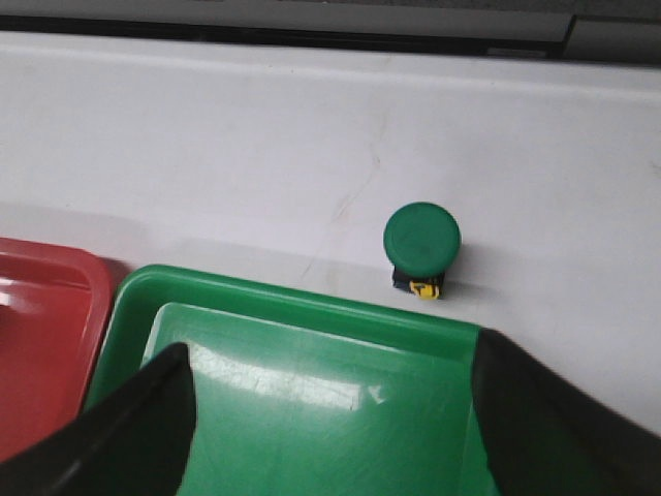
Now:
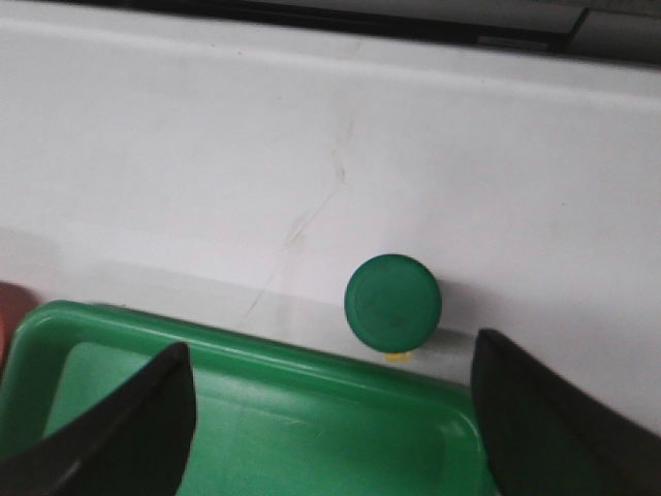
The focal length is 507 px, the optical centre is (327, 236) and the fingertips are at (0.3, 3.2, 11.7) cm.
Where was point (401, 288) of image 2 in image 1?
[428, 224]
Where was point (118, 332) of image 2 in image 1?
[200, 287]
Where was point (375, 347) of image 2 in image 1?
[407, 274]
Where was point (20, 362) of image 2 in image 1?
[122, 314]
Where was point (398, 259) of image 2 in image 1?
[425, 205]
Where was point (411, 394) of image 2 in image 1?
[439, 327]
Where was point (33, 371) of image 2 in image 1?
[132, 323]
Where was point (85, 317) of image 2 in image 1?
[174, 277]
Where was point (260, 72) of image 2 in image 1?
[309, 86]
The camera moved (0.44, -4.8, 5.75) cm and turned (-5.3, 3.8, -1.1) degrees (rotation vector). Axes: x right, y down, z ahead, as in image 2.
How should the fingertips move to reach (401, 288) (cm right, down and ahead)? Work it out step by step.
In image 1: (428, 224)
Lens distortion: small
Without the rotation = (428, 224) rotated by (5.3, -3.8, 1.1) degrees = (395, 179)
Disparity in y = 179 - 288 = -109 px
Pixels from centre = 179 - 236 = -57 px
Depth = (focal length * move down - pixels from centre * move ahead) / disparity = (507 * (-4.8) - (-57) * 5.75) / (-109) = (-2433.6 - (-327.75)) / (-109) = -2105.85 / (-109) = 19.3 cm
Right of the camera = (x - centre x) * depth / focal length = (401 - 327) * 19.3 / 507 = 2.8 cm
Down from the camera = (y - centre y) * depth / focal length = (288 - 236) * 19.3 / 507 = 2.0 cm
From the fingertips = (right, down, depth) - fingertips = (2.8, 2.0, 19.3) - (0.3, 3.2, 11.7) = (2.5, -1.2, 7.6) cm
Between the fingers? no
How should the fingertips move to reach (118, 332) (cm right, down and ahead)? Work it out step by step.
In image 1: (200, 287)
Lens distortion: small
Without the rotation = (200, 287) rotated by (5.3, -3.8, 1.1) degrees = (164, 238)
Disparity in y = 238 - 332 = -94 px
Pixels from centre = 238 - 236 = 2 px
Depth = (focal length * move down - pixels from centre * move ahead) / disparity = (507 * (-4.8) - 2 * 5.75) / (-94) = (-2433.6 - 11.5) / (-94) = -2445.1 / (-94) = 26.0 cm
Right of the camera = (x - centre x) * depth / focal length = (118 - 327) * 26.0 / 507 = -10.7 cm
Down from the camera = (y - centre y) * depth / focal length = (332 - 236) * 26.0 / 507 = 4.9 cm
From the fingertips = (right, down, depth) - fingertips = (-10.7, 4.9, 26.0) - (0.3, 3.2, 11.7) = (-11.0, 1.7, 14.3) cm
Between the fingers? no
